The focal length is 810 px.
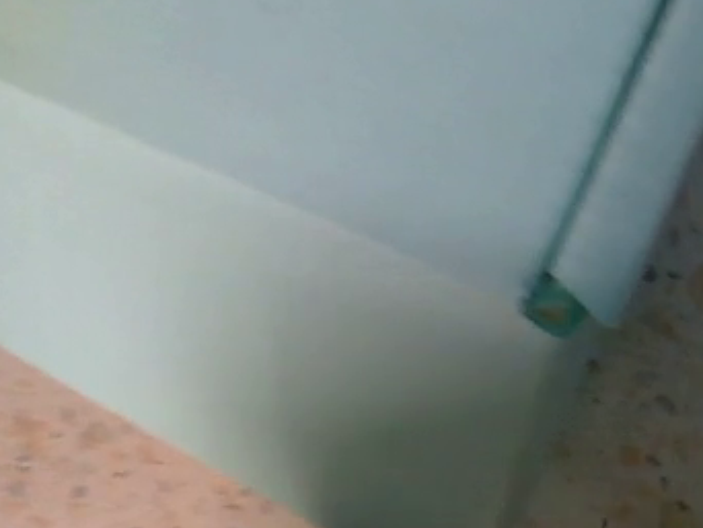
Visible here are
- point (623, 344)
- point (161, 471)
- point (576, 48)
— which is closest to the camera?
point (576, 48)

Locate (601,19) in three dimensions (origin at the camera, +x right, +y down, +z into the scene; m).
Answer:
(0.025, -0.025, 0.080)

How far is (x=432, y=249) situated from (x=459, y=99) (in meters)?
0.016

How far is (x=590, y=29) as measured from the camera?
8.0cm

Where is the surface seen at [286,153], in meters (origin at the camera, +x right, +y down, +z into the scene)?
(-0.007, -0.012, 0.092)

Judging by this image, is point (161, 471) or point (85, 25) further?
point (161, 471)

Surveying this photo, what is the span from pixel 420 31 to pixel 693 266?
0.148ft

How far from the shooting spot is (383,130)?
87 millimetres

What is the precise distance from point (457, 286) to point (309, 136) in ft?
0.076

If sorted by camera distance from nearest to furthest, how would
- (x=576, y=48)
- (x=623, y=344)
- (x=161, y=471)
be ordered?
(x=576, y=48) → (x=623, y=344) → (x=161, y=471)

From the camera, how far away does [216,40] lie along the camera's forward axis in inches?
3.68

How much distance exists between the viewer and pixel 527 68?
0.082m

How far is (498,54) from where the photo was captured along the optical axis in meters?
0.083

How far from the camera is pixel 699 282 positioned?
97 millimetres

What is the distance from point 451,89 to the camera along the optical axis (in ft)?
0.278

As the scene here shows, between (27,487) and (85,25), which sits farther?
(27,487)

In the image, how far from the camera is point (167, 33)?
0.096m

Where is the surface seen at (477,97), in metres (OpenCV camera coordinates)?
(0.013, -0.017, 0.084)

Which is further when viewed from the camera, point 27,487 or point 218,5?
point 27,487

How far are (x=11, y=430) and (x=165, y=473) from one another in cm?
3.1

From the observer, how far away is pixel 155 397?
105mm

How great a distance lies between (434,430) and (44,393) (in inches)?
2.96

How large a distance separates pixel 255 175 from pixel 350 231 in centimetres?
1.3
